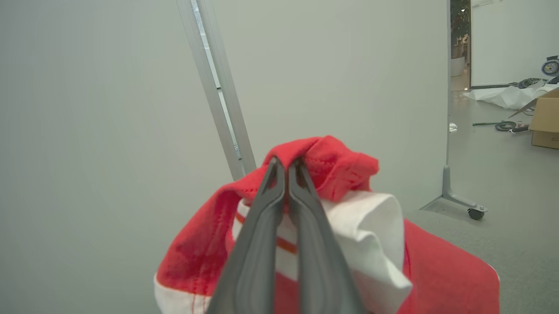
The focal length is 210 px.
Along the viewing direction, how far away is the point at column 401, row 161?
38.6 in.
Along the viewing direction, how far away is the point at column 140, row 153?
20.8 in.
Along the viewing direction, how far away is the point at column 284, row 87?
26.1 in.
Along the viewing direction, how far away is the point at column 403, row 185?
40.1 in.
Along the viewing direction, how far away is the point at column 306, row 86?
27.4 in.
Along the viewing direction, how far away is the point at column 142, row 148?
20.9 in.
